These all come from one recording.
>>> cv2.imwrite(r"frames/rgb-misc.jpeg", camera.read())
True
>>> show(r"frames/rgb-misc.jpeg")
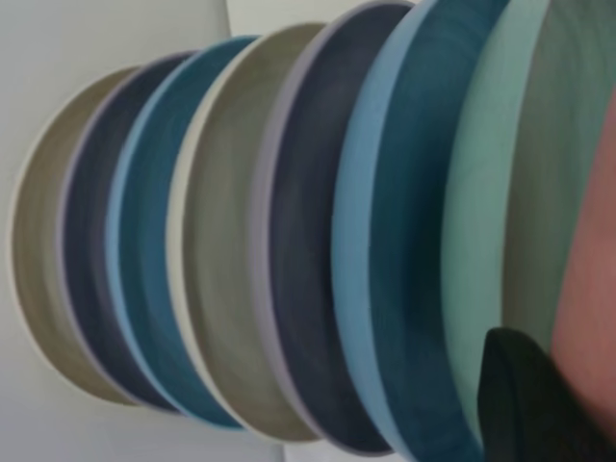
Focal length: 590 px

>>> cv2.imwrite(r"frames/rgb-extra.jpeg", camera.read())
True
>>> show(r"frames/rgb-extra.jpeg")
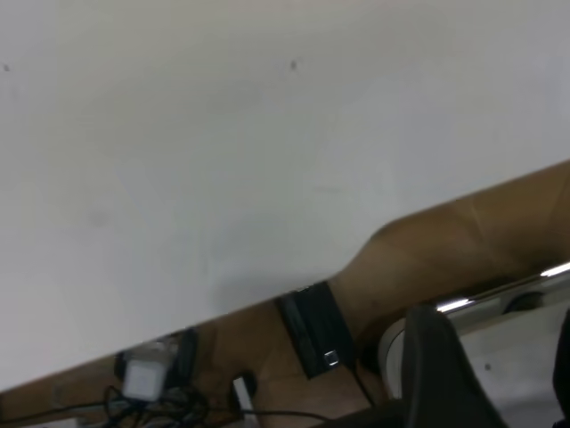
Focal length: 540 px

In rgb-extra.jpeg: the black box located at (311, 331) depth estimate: 1154 mm
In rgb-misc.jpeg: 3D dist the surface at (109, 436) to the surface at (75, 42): 245 mm
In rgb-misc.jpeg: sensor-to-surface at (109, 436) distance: 367 mm
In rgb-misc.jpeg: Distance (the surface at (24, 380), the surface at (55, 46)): 199 mm
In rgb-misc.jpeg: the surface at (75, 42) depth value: 369 mm
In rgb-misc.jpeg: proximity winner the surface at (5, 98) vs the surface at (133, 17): the surface at (5, 98)
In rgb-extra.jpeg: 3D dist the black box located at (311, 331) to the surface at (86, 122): 824 mm
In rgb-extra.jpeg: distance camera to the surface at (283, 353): 1192 mm
